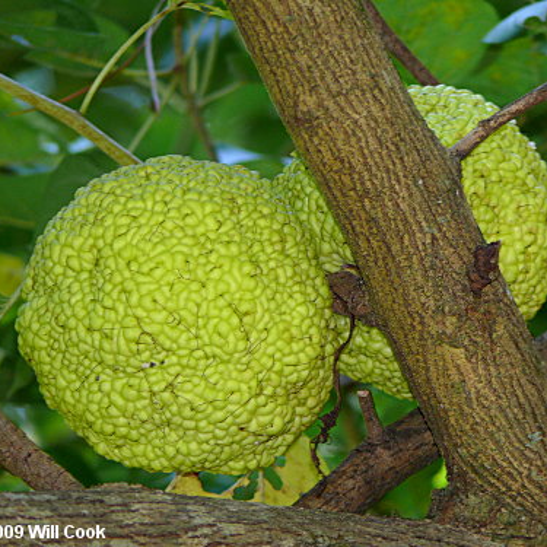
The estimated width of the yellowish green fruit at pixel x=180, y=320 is 106 mm.
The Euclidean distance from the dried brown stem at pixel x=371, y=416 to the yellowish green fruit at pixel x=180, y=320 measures 78 mm.
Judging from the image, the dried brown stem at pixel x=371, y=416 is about 20 mm long.
